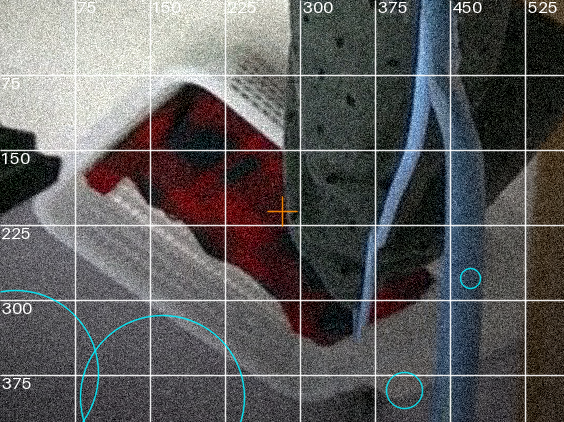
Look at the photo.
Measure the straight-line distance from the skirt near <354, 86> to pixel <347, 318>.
approx. 554 mm
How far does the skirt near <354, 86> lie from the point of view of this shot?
approx. 291 mm
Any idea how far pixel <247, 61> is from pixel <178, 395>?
approx. 405 mm
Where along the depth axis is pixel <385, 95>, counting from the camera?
approx. 287 mm
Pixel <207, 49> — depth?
approx. 734 mm
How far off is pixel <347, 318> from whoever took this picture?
approx. 823 mm
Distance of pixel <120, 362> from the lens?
approx. 917 mm
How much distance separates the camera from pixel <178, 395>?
approx. 938 mm
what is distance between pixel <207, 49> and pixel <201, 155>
approx. 94 mm
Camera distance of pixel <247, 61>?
approx. 704 mm
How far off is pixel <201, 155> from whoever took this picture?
approx. 733 mm
